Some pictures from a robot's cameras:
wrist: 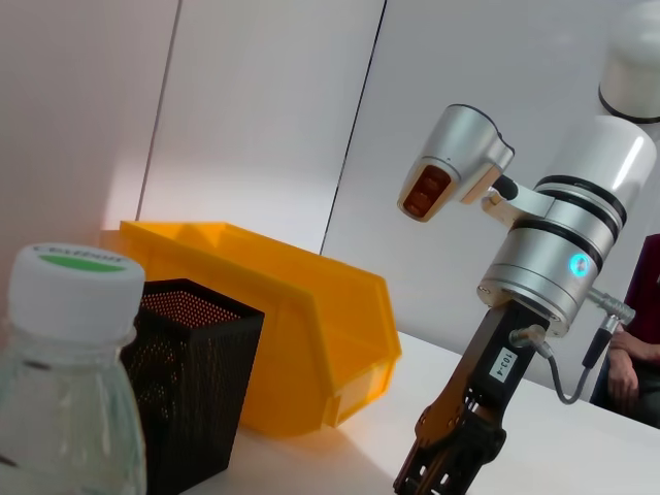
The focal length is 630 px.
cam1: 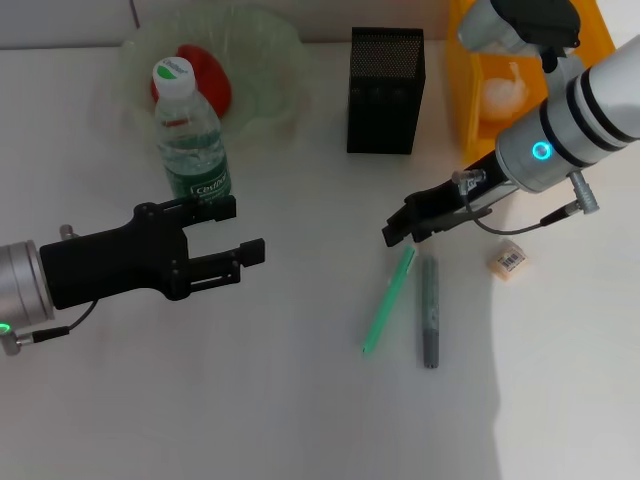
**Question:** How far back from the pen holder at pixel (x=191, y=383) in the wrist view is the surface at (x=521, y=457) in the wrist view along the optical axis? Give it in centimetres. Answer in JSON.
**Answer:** {"value_cm": 20.5}

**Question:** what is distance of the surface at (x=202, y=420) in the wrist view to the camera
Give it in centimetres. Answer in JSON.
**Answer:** {"value_cm": 37.1}

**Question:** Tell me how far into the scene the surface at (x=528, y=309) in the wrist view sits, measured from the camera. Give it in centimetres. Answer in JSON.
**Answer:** {"value_cm": 39.2}

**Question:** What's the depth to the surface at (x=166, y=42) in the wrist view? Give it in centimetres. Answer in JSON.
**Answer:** {"value_cm": 51.7}

